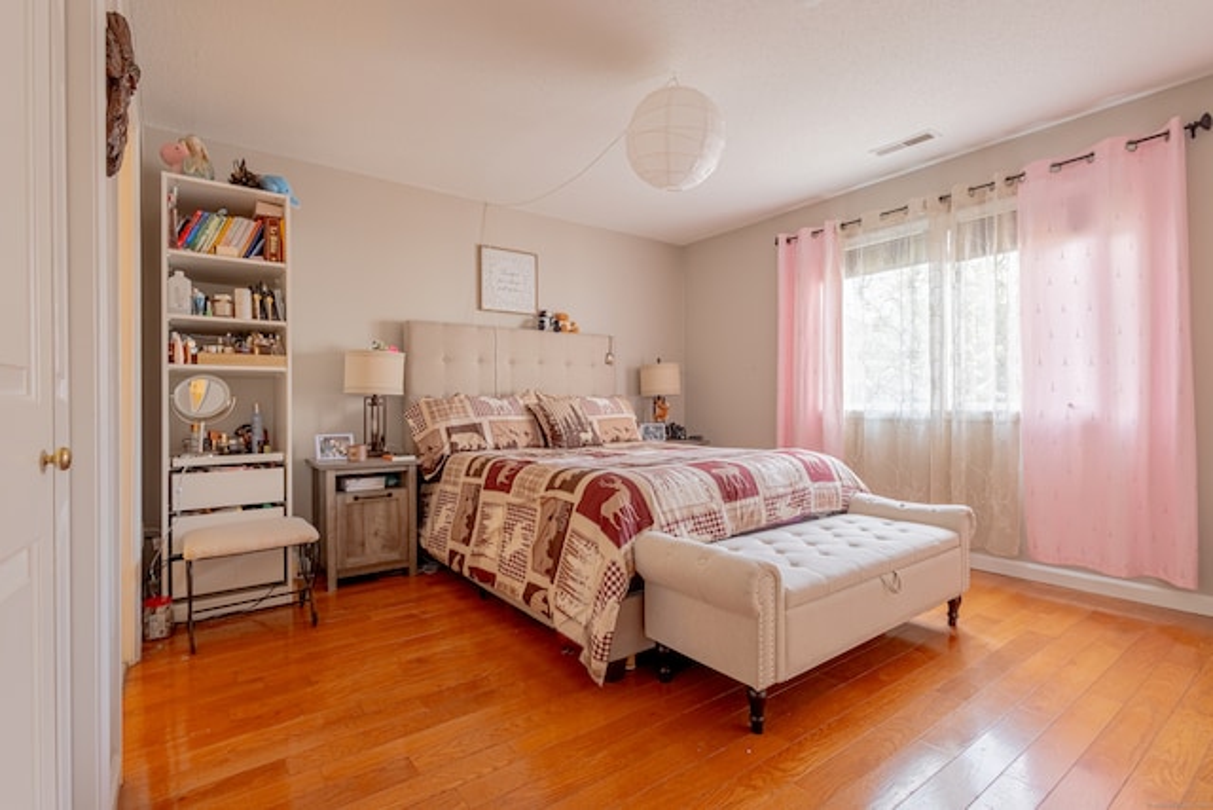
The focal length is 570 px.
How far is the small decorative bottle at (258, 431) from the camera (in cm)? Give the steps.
Opposite edges: (257, 403), (257, 453)
True size ≈ 26.3 cm
Size in pixels = 453 − 403 = 50 px
Depth = focal length × true size ÷ size in pixels = 570 × 26.3 ÷ 50 = 299.8 cm
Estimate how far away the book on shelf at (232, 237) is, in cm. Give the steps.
Opposite edges: (241, 216), (229, 257)
True size ≈ 20.5 cm
Size in pixels = √((241 − 229)² + (257 − 216)²) = 43 px
Depth = focal length × true size ÷ size in pixels = 570 × 20.5 ÷ 43 = 271.7 cm
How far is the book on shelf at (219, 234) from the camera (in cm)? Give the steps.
Opposite edges: (220, 216), (215, 253)
True size ≈ 17.8 cm
Size in pixels = √((220 − 215)² + (253 − 216)²) = 37 px
Depth = focal length × true size ÷ size in pixels = 570 × 17.8 ÷ 37 = 274.2 cm
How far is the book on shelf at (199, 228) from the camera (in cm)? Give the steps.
Opposite edges: (206, 211), (190, 249)
True size ≈ 19.7 cm
Size in pixels = √((206 − 190)² + (249 − 211)²) = 41 px
Depth = focal length × true size ÷ size in pixels = 570 × 19.7 ÷ 41 = 273.9 cm
